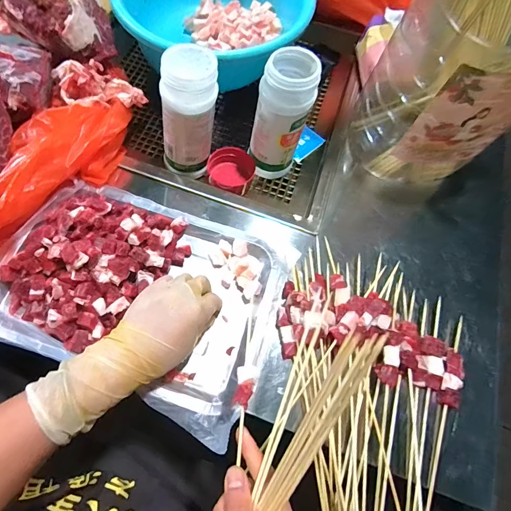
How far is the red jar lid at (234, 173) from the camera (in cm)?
48.0
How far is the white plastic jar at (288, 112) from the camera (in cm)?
43.0
